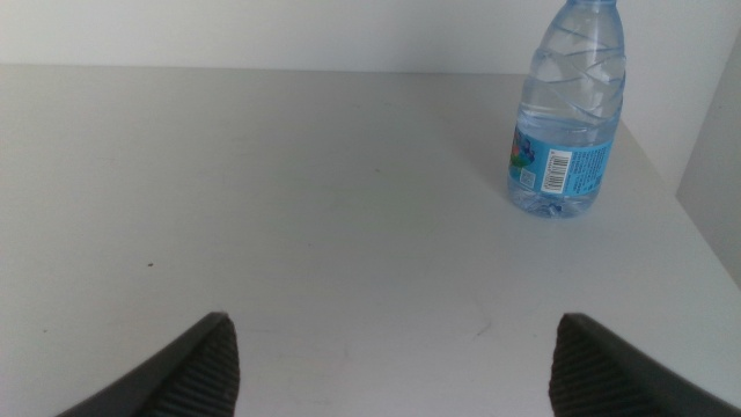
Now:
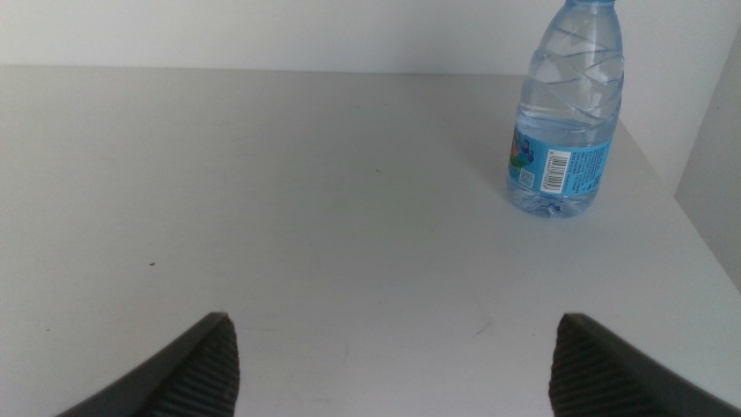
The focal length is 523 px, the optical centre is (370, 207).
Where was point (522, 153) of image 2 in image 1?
[523, 153]
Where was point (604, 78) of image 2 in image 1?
[606, 77]
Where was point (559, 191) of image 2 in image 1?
[560, 191]
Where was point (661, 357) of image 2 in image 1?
[663, 358]
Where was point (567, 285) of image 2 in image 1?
[568, 286]
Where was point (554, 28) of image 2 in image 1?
[555, 27]
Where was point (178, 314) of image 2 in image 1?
[177, 315]
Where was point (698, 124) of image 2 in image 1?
[700, 123]
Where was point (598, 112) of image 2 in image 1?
[599, 112]
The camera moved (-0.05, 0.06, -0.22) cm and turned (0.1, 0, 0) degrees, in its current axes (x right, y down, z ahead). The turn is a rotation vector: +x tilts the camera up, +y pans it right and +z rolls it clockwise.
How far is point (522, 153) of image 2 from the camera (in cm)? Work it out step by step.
Match in image 1: (523, 153)
Lens distortion: small
Without the rotation = (523, 153) rotated by (-0.1, 0, 0) degrees = (523, 154)
Shift in x = 523 - 522 = 1 px, too small to triangulate
Depth by eye ~ 36.4 cm
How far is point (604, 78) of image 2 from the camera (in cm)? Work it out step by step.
Match in image 1: (606, 77)
Lens distortion: small
Without the rotation = (606, 77) rotated by (-0.1, 0, 0) degrees = (606, 78)
Shift in x = 606 - 604 = 2 px, too small to triangulate
Depth by eye ~ 32.1 cm
